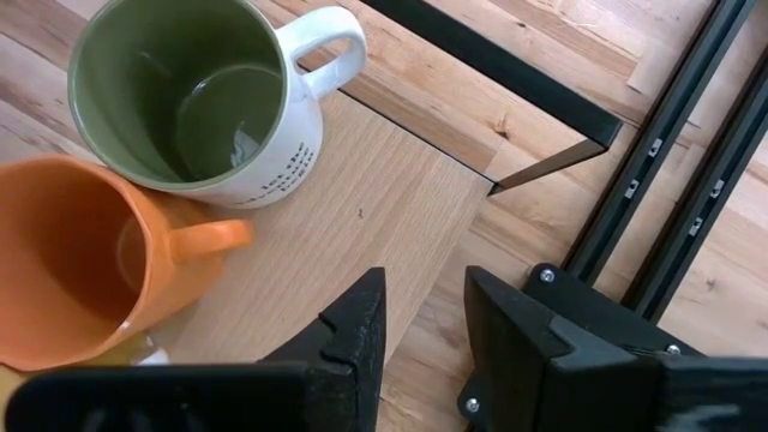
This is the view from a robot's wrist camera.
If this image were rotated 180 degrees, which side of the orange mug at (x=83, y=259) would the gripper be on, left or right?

left

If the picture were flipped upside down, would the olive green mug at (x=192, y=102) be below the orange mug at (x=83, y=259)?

yes

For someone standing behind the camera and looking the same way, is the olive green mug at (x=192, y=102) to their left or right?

left

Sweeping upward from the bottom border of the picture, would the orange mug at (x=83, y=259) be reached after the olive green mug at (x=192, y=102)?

no

